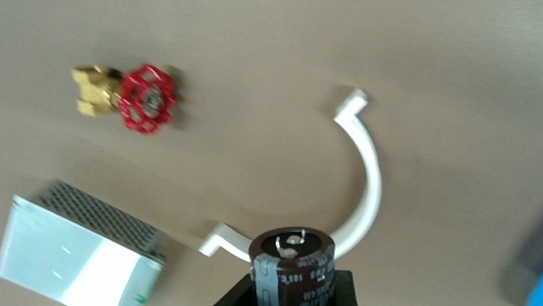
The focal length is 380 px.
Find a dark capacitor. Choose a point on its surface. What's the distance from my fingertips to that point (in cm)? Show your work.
Where the fingertips would meet: pixel (294, 304), depth ≈ 16.4 cm
Dark capacitor: pixel (293, 298), depth ≈ 12.3 cm
Ahead = object depth - fingertip depth = 12.3 - 16.4 = -4.1 cm
Right of the fingertips ≈ 0.2 cm
Down from the fingertips ≈ -1.8 cm
Straight-line distance = √(ahead² + right² + down²) = √((-4.1)² + 0.2² + (-1.8)²) = 4.5 cm
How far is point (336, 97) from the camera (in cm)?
30.4
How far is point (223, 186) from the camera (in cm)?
34.1
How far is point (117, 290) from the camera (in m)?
0.35
